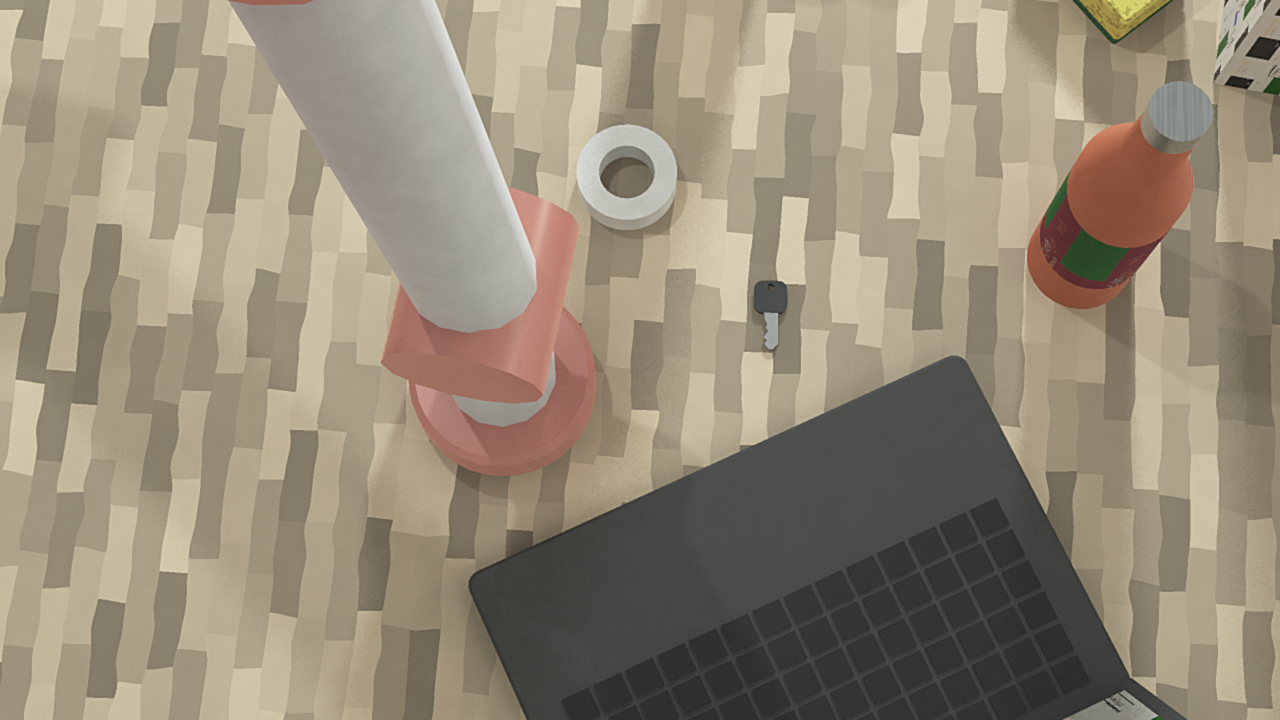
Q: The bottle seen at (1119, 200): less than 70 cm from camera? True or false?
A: False.
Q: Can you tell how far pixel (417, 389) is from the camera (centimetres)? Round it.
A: 114 cm.
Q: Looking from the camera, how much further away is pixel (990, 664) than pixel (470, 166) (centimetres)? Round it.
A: 33 cm.
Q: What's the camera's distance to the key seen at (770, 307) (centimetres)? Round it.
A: 118 cm.
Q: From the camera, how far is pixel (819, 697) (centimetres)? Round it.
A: 112 cm.
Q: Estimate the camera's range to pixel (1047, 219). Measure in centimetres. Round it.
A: 113 cm.
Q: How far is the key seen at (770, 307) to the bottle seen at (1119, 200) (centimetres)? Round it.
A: 23 cm.
